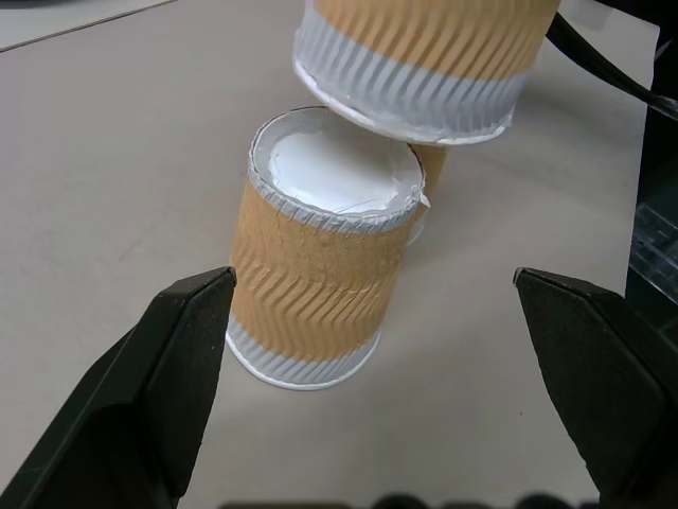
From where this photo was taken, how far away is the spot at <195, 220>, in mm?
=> Around 210 millimetres.
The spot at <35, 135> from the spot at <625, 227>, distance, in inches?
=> ~14.3 inches
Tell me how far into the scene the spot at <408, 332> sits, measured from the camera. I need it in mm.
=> Looks like 191 millimetres.
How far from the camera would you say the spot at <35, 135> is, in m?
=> It's roughly 0.227 metres from the lens.
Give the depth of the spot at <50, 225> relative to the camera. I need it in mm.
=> The camera is 193 millimetres from the spot at <50, 225>.
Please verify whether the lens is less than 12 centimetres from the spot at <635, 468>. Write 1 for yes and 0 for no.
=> 1
